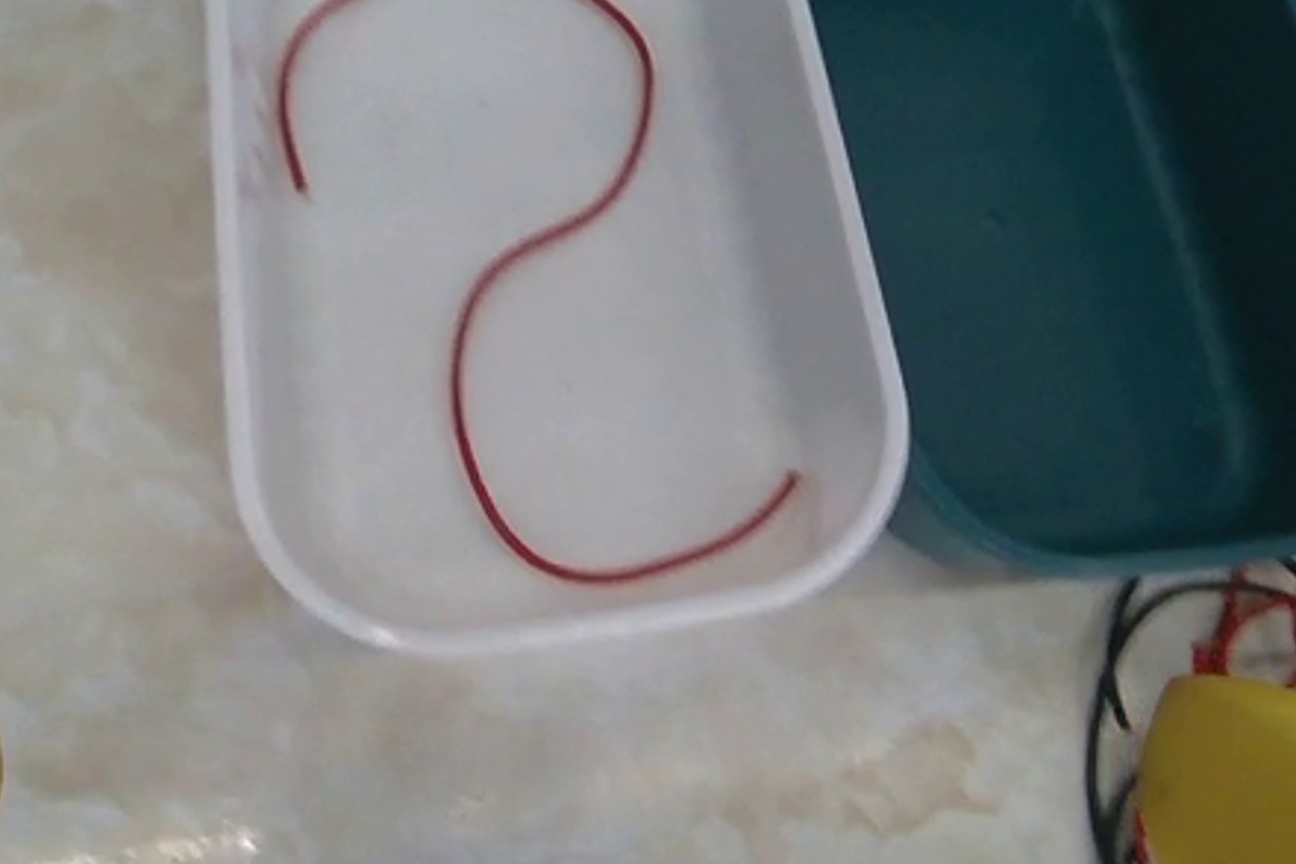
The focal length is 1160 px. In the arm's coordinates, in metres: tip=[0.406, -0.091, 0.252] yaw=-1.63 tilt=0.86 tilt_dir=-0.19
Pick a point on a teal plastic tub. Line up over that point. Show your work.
Teal plastic tub: at (1162, 339)
Where the gripper would land: (431, 772)
Offset right in the image ≈ 0.229 m
Offset up in the image ≈ 0.134 m
Image right, in the arm's axes = (cos(yaw), sin(yaw)) = (cos(-1.63), sin(-1.63)) = (-0.059, -0.998)
Image up, in the arm's axes = (-sin(yaw), cos(yaw)) = (0.998, -0.059)
Move = offset right × image right + offset up × image up = 0.229 × (-0.059, -0.998) + 0.134 × (0.998, -0.059) = (0.120, -0.236) m
Target = tip + move = (0.406, -0.091) + (0.120, -0.236) = (0.526, -0.327) m
Distance to move = √(0.120² + (-0.236)²) = 0.265 m
Lined up before moving (within 0.02 m)? 0.265 ≥ 0.02, so no
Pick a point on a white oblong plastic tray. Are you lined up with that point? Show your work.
White oblong plastic tray: at (686, 354)
Where the gripper would land: (431, 772)
Offset right in the image ≈ 0.070 m
Offset up in the image ≈ 0.119 m
Image right, in the arm's axes = (cos(yaw), sin(yaw)) = (cos(-1.63), sin(-1.63)) = (-0.059, -0.998)
Image up, in the arm's axes = (-sin(yaw), cos(yaw)) = (0.998, -0.059)
Move = offset right × image right + offset up × image up = 0.070 × (-0.059, -0.998) + 0.119 × (0.998, -0.059) = (0.115, -0.077) m
Target = tip + move = (0.406, -0.091) + (0.115, -0.077) = (0.521, -0.168) m
Distance to move = √(0.115² + (-0.077)²) = 0.138 m
Lined up (within 0.02 m)? 0.138 ≥ 0.02, so no
